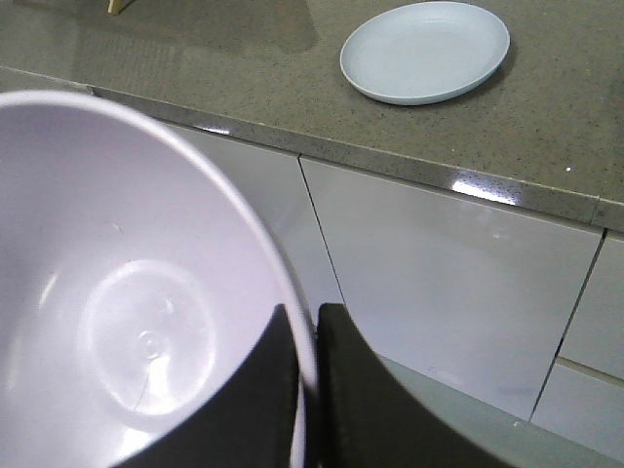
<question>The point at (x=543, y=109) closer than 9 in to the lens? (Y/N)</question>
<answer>N</answer>
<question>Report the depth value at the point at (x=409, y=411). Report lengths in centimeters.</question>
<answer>approximately 7.3 cm</answer>
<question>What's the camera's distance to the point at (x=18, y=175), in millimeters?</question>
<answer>approximately 141 mm</answer>
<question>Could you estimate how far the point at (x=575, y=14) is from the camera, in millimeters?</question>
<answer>approximately 690 mm</answer>
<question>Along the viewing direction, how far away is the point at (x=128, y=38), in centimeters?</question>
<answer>approximately 95.2 cm</answer>
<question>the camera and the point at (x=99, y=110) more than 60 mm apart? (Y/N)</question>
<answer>Y</answer>
